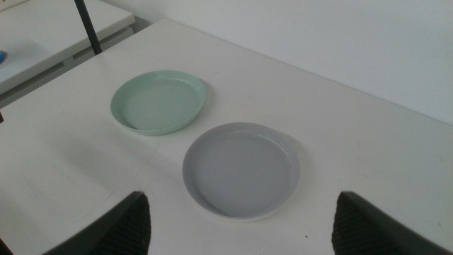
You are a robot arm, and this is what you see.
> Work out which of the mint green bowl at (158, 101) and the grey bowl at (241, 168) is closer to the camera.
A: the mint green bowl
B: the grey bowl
B
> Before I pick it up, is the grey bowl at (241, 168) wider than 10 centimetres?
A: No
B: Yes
B
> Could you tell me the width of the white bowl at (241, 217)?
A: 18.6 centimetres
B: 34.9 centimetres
A
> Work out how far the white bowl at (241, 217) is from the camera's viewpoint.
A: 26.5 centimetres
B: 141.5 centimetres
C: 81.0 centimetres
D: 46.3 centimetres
D
